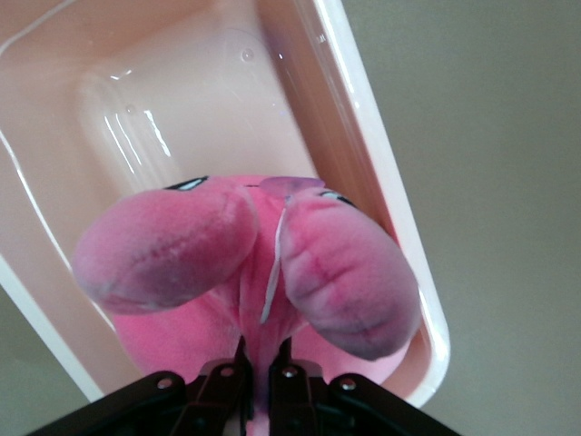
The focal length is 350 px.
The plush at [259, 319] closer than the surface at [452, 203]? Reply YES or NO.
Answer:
YES.
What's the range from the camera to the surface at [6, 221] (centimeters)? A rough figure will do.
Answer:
Approx. 21cm.
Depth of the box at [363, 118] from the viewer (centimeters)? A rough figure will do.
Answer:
Approx. 18cm.
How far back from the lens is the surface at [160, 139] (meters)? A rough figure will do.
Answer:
Approx. 0.31m.
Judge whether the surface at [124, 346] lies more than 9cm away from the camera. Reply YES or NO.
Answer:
YES.
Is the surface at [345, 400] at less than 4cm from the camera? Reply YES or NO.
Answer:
NO.
